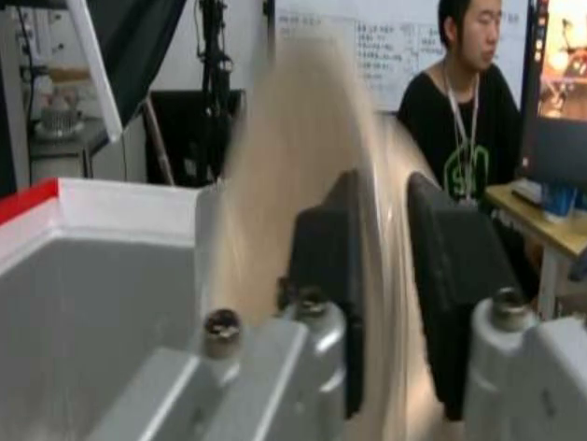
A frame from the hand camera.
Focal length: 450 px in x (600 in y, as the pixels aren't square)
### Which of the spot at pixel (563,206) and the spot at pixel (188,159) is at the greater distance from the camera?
I think the spot at pixel (188,159).

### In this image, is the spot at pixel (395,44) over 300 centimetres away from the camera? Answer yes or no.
no

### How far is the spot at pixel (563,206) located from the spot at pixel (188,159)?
Estimated: 204 centimetres.

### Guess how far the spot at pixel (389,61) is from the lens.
The spot at pixel (389,61) sits about 234 centimetres away.

